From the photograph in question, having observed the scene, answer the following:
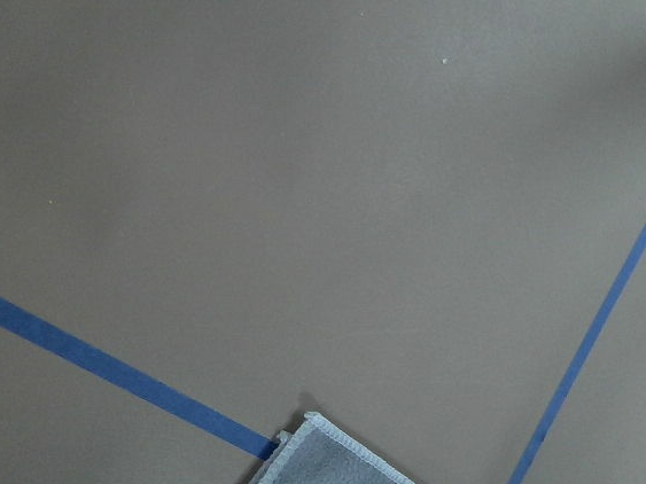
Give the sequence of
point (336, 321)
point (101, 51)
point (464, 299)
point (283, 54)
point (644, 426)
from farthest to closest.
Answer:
point (644, 426), point (464, 299), point (336, 321), point (283, 54), point (101, 51)

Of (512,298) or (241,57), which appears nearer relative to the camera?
(241,57)

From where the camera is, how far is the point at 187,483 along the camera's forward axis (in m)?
0.281

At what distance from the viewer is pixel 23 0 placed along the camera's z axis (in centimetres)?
24.1

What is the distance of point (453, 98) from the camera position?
31.3 centimetres

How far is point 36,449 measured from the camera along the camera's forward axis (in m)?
0.257

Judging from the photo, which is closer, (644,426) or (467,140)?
(467,140)

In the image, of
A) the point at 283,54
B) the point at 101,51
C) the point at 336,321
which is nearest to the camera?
the point at 101,51

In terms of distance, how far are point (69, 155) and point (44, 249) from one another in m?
0.042

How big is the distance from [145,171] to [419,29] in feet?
0.530

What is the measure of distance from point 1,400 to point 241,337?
0.105 m

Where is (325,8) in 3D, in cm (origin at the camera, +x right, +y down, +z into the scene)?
(0.1, -11.7, 28.4)

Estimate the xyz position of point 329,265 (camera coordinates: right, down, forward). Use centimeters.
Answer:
(0.4, 1.2, 29.7)

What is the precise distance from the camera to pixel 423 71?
1.001 feet

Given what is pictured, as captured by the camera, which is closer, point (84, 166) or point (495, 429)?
point (84, 166)

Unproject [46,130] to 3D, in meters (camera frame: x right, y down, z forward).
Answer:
(-0.117, -0.047, 0.249)

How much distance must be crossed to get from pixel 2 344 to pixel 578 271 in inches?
12.65

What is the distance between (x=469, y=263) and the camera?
32.5cm

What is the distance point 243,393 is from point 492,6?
10.03 inches

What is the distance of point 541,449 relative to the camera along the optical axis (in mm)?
356

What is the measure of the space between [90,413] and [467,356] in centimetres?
20.4

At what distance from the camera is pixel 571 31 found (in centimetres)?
33.7

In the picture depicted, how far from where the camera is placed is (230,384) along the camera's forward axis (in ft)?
0.934
